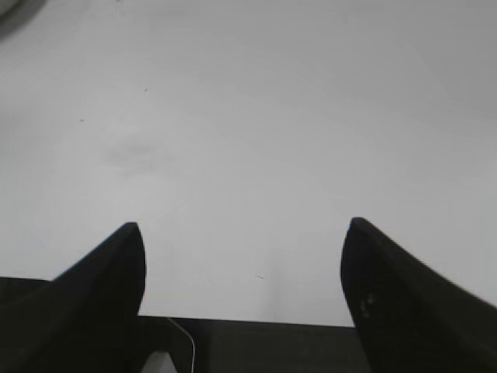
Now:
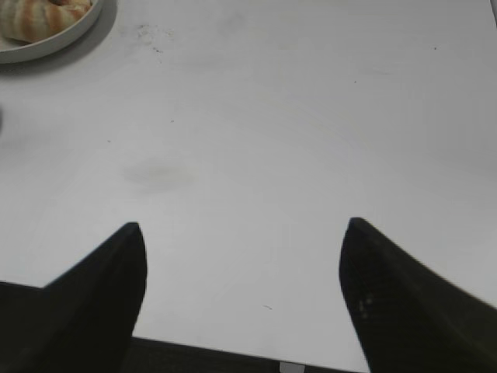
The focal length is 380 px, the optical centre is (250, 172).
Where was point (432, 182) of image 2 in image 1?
[416, 137]
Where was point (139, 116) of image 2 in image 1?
[108, 87]
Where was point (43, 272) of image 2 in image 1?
[41, 263]
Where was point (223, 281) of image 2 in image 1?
[216, 257]
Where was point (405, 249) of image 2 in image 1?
[389, 210]
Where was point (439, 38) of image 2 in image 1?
out of view
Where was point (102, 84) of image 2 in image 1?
[61, 51]
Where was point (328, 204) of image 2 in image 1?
[313, 171]
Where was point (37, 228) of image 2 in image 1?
[26, 221]
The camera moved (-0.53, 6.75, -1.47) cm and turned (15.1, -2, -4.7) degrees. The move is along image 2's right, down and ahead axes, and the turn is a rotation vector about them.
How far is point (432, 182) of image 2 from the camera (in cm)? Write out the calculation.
In image 1: (416, 137)
Lens distortion: small
Corrected for the turn = (416, 137) rotated by (-15.1, 2, 4.7) degrees = (433, 253)
Shift in y = 253 − 182 = 71 px
Pixels from centre = 253 − 172 = 81 px
Depth = (focal length × move down − pixels from centre × move ahead) ÷ shift = (380 × 6.75 − 81 × (-1.47)) ÷ 71 = (2565 − (-119.07)) ÷ 71 = 2684.07 ÷ 71 = 37.8 cm
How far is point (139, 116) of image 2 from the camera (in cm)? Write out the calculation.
In image 1: (108, 87)
Lens distortion: small
Corrected for the turn = (108, 87) rotated by (-15.1, 2, 4.7) degrees = (130, 179)
Shift in y = 179 − 116 = 63 px
Pixels from centre = 179 − 172 = 7 px
Depth = (focal length × move down − pixels from centre × move ahead) ÷ shift = (380 × 6.75 − 7 × (-1.47)) ÷ 63 = (2565 − (-10.29)) ÷ 63 = 2575.29 ÷ 63 = 40.9 cm
